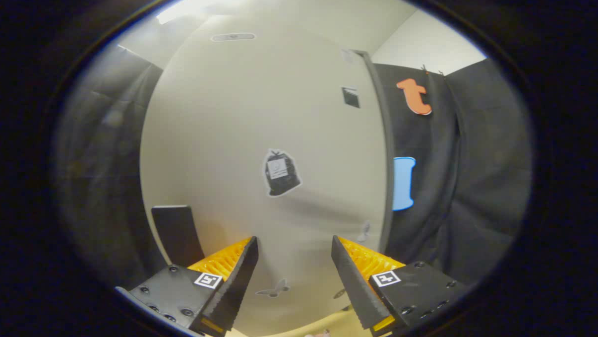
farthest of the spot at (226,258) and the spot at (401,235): The spot at (401,235)
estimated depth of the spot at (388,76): 60.8 centimetres
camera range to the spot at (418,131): 58.7 centimetres
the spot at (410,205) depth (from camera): 62.1 centimetres
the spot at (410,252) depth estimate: 62.6 centimetres
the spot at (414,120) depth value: 58.9 centimetres
